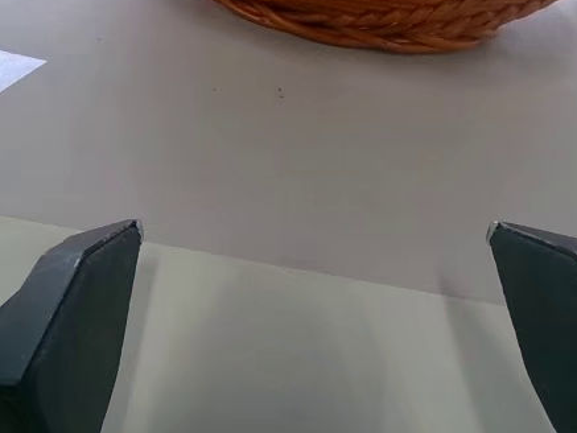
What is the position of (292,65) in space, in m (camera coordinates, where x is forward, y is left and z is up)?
(0.204, -0.002, 0.060)

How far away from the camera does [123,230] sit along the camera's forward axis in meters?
0.09

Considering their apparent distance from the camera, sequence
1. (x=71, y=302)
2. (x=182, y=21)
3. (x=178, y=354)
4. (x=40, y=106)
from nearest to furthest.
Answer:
1. (x=71, y=302)
2. (x=178, y=354)
3. (x=40, y=106)
4. (x=182, y=21)

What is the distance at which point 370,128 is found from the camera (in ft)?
0.58

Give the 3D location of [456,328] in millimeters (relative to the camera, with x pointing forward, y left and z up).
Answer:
(119, -38, -26)

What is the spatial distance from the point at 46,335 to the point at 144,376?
0.04 meters

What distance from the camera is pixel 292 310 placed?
115 millimetres

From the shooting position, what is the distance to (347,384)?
104mm

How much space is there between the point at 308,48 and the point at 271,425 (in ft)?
0.54

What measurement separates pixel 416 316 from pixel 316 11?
5.72 inches

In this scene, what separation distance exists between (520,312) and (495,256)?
14 millimetres

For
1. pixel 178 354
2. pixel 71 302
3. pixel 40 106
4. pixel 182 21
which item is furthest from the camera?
pixel 182 21

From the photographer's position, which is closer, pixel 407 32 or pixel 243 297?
pixel 243 297

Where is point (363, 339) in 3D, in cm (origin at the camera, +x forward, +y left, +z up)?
(11.3, -1.6, -2.7)

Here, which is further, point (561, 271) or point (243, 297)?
point (243, 297)

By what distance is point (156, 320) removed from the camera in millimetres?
108

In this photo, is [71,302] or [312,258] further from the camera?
[312,258]

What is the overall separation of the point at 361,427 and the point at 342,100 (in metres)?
0.12

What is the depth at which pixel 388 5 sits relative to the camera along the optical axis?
0.20 m

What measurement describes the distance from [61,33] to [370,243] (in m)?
0.14

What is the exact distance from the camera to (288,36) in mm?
223

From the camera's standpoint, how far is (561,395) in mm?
80

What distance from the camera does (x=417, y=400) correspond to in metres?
0.10
